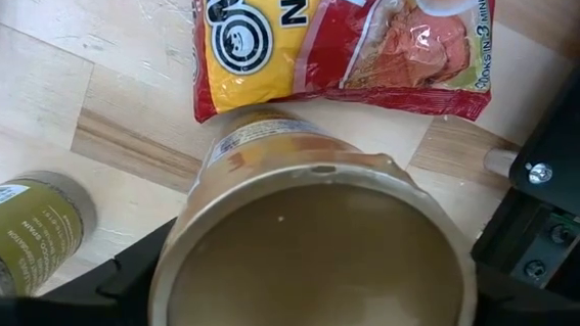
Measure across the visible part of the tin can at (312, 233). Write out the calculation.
True size ≈ 5.3 cm
Edge pixels: (171, 233), (460, 233)
Apparent size = 460 − 171 = 289 px
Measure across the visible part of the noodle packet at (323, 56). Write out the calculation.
True size ≈ 11.0 cm
Edge pixels: (194, 56), (490, 56)
Apparent size = 490 − 194 = 296 px
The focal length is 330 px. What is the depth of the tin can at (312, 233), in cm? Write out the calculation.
Depth = focal length × true size / apparent size = 330 × 5.3 / 289 = 6.1 cm
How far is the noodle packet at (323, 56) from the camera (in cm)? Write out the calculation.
Depth = focal length × true size / apparent size = 330 × 11.0 / 296 = 12.3 cm
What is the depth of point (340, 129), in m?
0.162
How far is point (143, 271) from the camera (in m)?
0.068
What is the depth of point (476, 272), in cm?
6.6
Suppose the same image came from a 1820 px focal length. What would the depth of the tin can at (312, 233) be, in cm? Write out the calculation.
Depth = focal length × true size / apparent size = 1820 × 5.3 / 289 = 33.4 cm
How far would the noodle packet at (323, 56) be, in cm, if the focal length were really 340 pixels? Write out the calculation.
Depth = focal length × true size / apparent size = 340 × 11.0 / 296 = 12.6 cm
